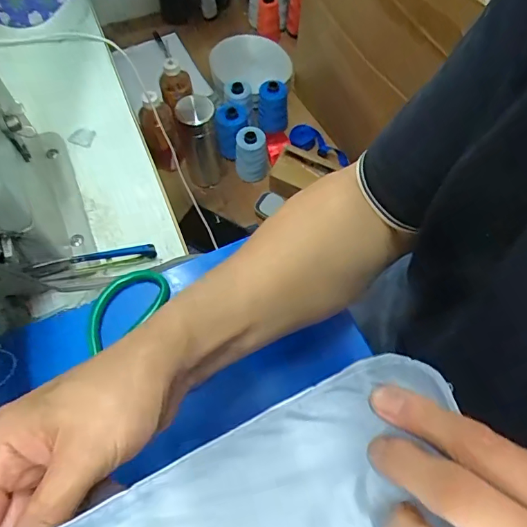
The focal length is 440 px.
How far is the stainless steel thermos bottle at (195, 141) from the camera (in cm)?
87.0
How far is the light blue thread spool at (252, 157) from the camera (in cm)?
92.0
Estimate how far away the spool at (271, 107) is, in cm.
93.8
